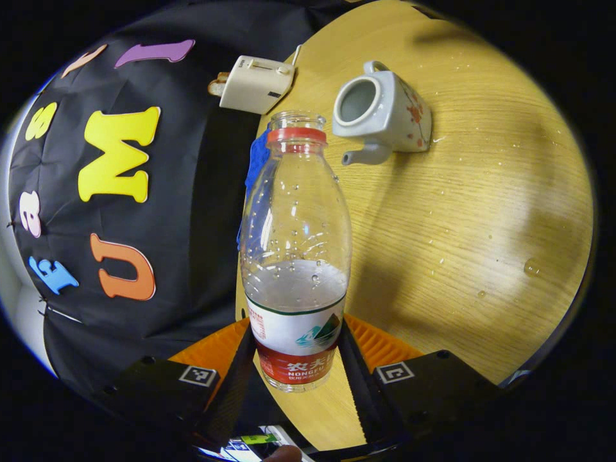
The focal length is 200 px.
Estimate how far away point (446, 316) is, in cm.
10.2
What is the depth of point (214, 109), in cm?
49.4
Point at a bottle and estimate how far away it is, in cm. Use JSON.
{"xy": [295, 233], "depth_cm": 8.8}
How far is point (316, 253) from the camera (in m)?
0.090
